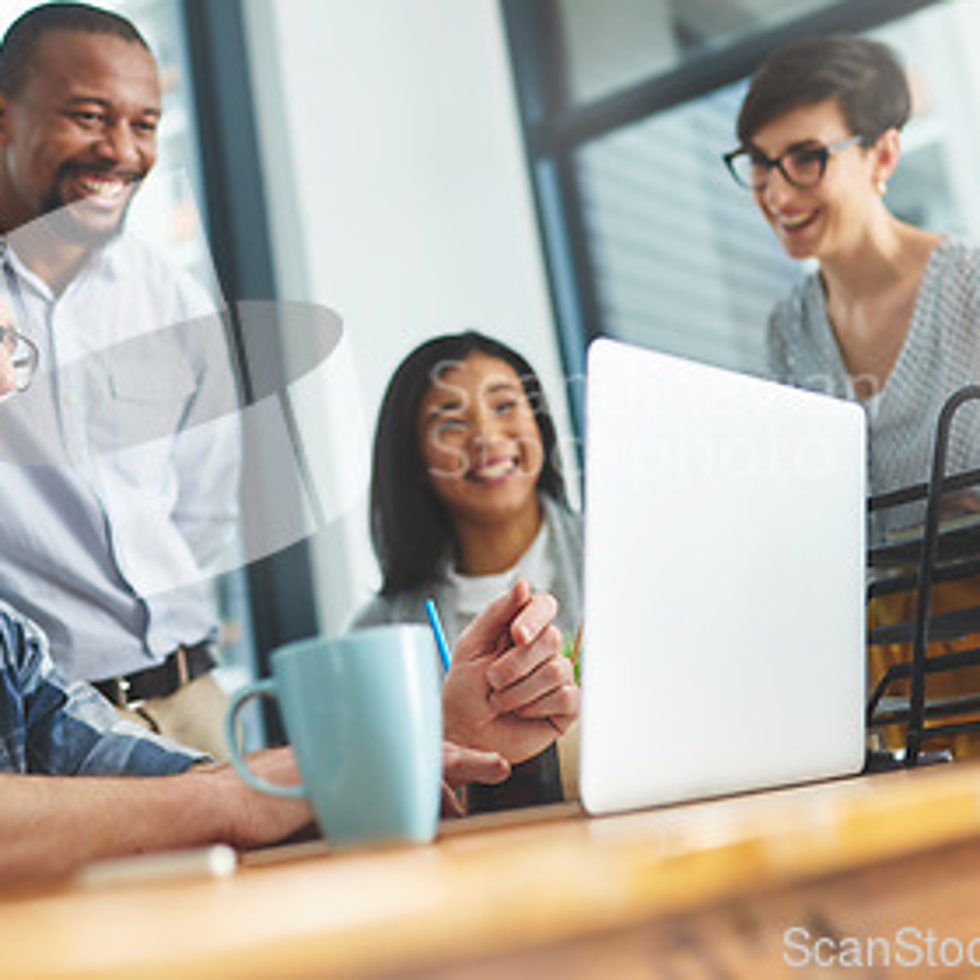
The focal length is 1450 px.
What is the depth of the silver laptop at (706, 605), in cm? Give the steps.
Edges: (656, 350), (650, 808)
Physical span ≈ 26.6 cm
Span in the image = √((656 − 650)² + (808 − 350)²) = 458 px
Depth = focal length × physical span ÷ span in the image = 1450 × 26.6 ÷ 458 = 84.2 cm
